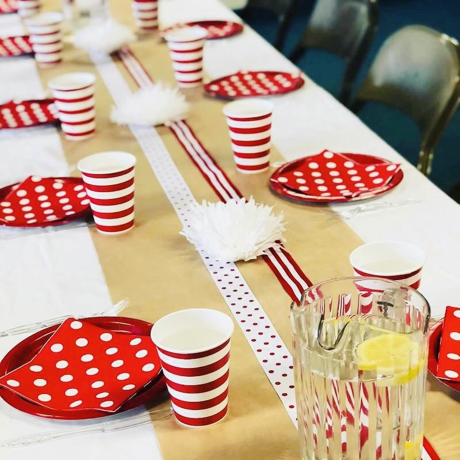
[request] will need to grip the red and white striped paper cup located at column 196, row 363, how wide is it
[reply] 7 cm
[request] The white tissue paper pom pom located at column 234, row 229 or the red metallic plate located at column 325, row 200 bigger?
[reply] The red metallic plate
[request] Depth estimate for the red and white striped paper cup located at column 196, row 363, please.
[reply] 122 cm
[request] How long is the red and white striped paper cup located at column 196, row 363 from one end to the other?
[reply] 13 cm
